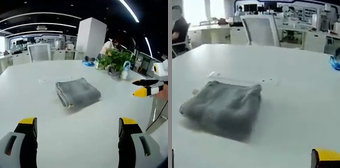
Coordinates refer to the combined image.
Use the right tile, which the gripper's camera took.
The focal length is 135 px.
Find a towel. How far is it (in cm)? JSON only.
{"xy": [221, 107], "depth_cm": 33.0}
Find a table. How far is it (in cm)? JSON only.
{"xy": [295, 101], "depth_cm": 39.3}
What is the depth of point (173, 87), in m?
0.51
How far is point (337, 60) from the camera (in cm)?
59.8
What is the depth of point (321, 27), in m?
2.56
